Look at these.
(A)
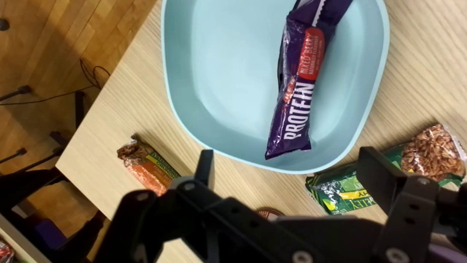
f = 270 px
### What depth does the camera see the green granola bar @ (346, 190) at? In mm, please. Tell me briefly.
The camera is 252 millimeters from the green granola bar @ (346, 190).

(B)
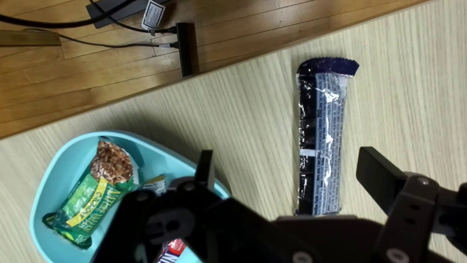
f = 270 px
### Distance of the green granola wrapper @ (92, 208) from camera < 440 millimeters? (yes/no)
yes

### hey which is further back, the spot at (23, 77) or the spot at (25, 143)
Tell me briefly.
The spot at (23, 77), by depth.

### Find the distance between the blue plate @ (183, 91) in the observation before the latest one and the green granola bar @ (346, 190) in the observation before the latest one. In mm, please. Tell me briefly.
190 millimeters

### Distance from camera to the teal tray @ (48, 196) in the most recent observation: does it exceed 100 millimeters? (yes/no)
yes

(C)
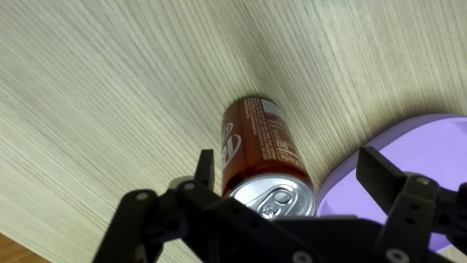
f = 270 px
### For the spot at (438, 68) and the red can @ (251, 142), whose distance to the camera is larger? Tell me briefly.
It's the spot at (438, 68).

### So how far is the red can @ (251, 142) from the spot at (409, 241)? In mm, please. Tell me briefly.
Straight line: 106 millimeters.

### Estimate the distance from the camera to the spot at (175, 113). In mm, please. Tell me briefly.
About 237 millimeters.

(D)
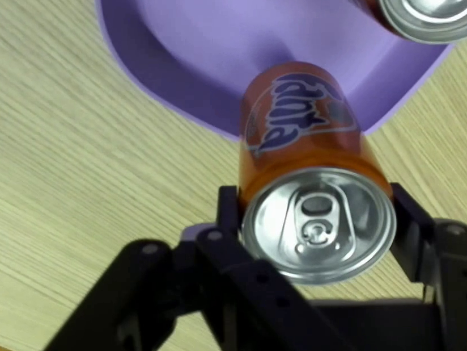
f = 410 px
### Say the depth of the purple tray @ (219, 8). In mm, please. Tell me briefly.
About 233 millimeters.

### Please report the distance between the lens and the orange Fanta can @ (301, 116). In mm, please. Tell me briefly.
161 millimeters from the camera.

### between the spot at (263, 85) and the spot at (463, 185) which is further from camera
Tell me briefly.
I'd go with the spot at (463, 185).

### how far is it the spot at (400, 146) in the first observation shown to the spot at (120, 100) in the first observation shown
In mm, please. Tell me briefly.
Looks like 320 millimeters.

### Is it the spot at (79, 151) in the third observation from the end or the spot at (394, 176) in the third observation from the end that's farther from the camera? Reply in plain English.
The spot at (79, 151) in the third observation from the end.

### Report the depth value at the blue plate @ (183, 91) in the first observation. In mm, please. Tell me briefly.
Maybe 281 millimeters.

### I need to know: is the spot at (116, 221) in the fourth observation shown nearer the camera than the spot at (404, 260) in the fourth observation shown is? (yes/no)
no

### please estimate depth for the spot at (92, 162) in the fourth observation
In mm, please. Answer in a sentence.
The spot at (92, 162) in the fourth observation sits about 292 millimeters away.

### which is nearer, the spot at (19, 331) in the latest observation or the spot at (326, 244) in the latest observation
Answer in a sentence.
The spot at (326, 244) in the latest observation is the nearer one.

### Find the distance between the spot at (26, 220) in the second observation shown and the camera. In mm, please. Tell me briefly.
Estimated at 297 millimeters.

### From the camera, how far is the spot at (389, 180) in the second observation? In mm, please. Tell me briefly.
Depth: 123 millimeters.

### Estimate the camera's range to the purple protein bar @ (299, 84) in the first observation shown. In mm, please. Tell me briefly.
It's about 203 millimeters away.

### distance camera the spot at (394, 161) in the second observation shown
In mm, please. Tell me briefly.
About 250 millimeters.

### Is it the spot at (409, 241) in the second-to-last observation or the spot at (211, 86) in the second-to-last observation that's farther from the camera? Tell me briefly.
the spot at (211, 86) in the second-to-last observation

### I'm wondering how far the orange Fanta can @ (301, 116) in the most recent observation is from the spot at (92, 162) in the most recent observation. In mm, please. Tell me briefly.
Around 182 millimeters.

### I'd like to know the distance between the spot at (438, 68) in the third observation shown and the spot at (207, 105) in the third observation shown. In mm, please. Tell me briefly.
Just about 201 millimeters.

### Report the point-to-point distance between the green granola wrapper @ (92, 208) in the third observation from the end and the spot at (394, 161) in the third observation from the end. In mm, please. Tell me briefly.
They're about 287 millimeters apart.

